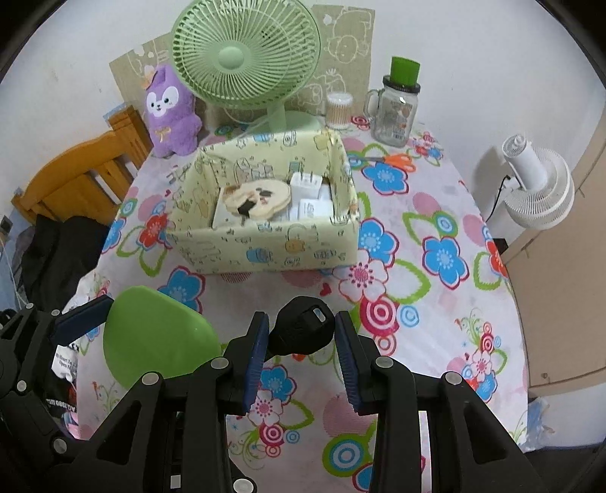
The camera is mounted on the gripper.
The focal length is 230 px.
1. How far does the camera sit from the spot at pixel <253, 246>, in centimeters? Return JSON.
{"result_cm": 22.8}
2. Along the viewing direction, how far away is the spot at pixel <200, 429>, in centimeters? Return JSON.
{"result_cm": 4.7}
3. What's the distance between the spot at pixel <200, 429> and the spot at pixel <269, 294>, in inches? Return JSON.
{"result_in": 9.1}
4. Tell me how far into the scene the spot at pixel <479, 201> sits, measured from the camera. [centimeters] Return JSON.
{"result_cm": 74.3}
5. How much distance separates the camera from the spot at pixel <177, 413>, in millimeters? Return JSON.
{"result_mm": 65}
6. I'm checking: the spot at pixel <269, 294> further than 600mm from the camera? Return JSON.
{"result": false}
